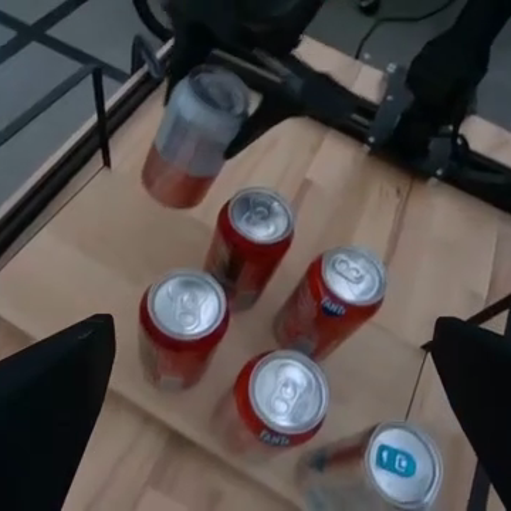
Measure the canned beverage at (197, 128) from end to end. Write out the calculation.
Actual size ≈ 12.6 cm
Opposite edges: (161, 202), (227, 70)
Size in the image = √((227 − 161)² + (202 − 70)²) = 148 px
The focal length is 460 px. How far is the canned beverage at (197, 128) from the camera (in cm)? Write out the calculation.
Distance = focal length × actual size / size in the image = 460 × 12.6 / 148 = 39.2 cm
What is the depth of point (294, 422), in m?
0.294
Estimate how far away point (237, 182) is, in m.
0.607
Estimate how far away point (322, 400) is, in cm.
30.4
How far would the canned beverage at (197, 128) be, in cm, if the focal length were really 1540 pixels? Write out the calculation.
Distance = focal length × actual size / size in the image = 1540 × 12.6 / 148 = 131.1 cm
